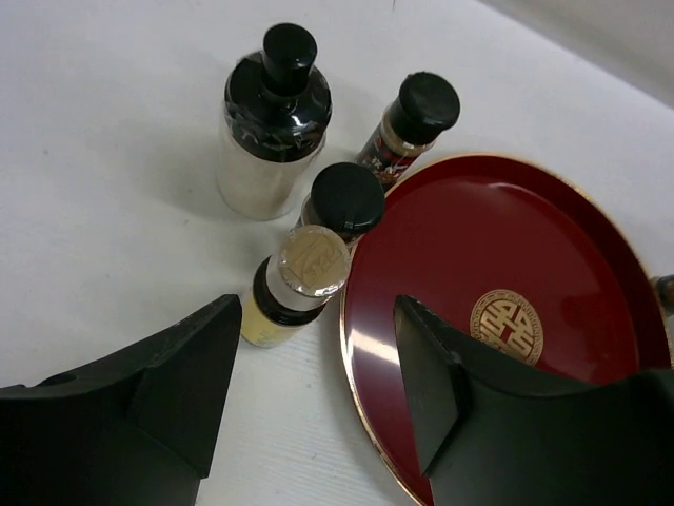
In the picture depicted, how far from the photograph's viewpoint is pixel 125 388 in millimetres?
70

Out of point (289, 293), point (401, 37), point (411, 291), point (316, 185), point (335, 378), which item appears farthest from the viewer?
point (401, 37)

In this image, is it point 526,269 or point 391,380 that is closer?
point 391,380

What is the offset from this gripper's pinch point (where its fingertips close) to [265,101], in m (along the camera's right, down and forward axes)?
(-0.027, -0.095, 0.055)

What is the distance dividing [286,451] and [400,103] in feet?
0.771

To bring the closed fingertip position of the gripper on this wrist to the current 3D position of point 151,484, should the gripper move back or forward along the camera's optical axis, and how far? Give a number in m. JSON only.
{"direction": "back", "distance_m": 0.070}

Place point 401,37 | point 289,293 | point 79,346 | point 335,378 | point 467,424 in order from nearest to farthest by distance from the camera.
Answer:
point 467,424 < point 289,293 < point 79,346 < point 335,378 < point 401,37

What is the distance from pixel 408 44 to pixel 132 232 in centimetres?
31.0

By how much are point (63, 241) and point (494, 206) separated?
342 millimetres

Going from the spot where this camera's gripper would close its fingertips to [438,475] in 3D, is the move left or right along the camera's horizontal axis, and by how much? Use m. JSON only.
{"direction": "right", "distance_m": 0.029}

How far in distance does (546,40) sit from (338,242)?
1.504 ft

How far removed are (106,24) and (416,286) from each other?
319 millimetres

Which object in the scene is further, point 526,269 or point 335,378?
point 526,269

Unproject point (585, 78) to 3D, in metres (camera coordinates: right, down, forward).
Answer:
(0.290, -0.204, 0.460)

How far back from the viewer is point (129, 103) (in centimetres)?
30.6

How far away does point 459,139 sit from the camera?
38.4cm

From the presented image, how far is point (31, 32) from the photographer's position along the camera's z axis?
0.301 metres

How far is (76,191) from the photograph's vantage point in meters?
0.279

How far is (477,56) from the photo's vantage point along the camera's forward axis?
0.423 meters

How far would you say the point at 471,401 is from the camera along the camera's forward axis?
67 millimetres

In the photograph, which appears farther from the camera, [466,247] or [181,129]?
[466,247]

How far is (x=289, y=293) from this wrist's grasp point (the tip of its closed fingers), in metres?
0.011

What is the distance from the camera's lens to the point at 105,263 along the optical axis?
27.2 centimetres

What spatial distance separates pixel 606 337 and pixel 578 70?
303 millimetres

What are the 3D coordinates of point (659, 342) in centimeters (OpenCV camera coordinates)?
(29.0, 7.3, 35.7)

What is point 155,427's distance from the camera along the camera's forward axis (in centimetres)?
8.0

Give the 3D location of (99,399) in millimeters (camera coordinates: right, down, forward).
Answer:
(-35, 21, 62)
